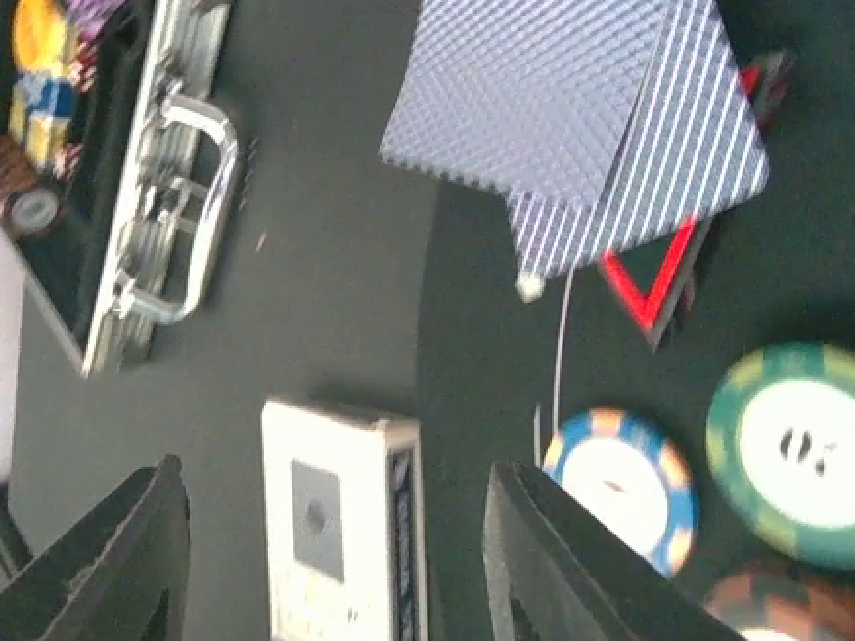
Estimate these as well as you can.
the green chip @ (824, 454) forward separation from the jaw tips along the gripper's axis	0.043 m.
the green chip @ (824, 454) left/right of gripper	Right.
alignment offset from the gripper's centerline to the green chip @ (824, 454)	Right 0.094 m, down 0.029 m.
